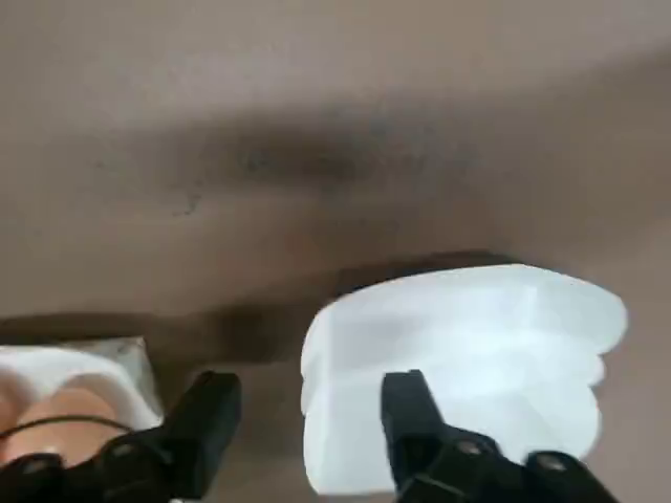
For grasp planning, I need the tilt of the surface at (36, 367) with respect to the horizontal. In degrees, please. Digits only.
9
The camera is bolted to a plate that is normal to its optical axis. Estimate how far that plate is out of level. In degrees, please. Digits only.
19
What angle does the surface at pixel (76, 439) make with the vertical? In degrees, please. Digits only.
52
